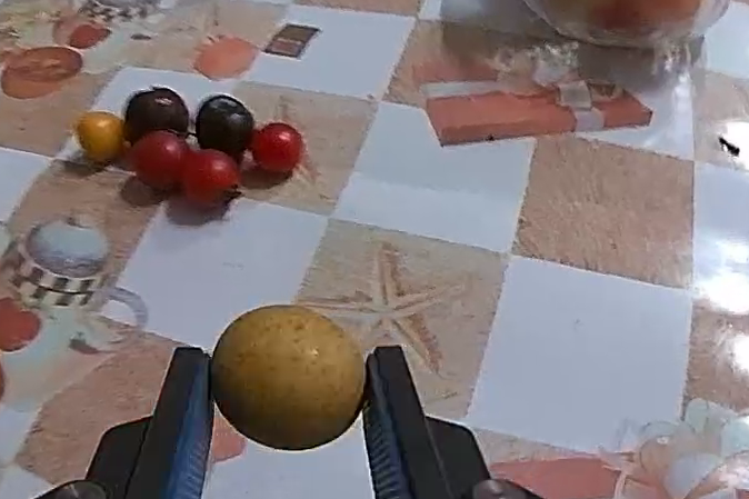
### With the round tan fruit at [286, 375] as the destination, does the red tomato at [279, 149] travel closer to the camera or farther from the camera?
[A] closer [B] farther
[A]

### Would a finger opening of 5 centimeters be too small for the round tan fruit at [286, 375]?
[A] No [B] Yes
[A]

